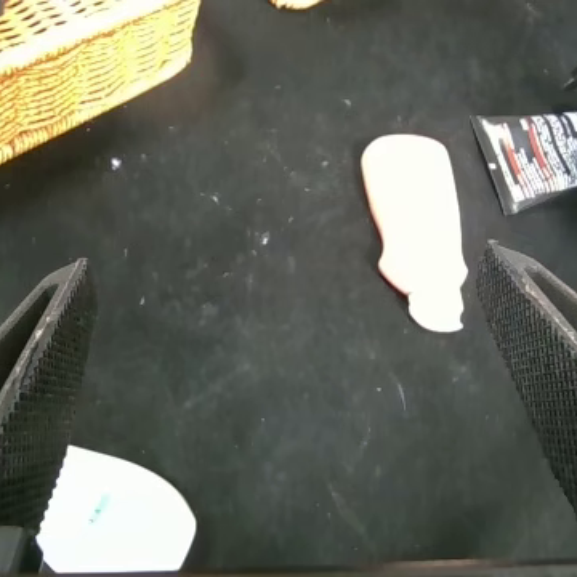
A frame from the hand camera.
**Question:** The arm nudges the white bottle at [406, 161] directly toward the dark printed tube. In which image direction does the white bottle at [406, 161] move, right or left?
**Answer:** Right.

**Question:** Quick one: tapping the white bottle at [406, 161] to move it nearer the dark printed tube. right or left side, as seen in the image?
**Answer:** Left.

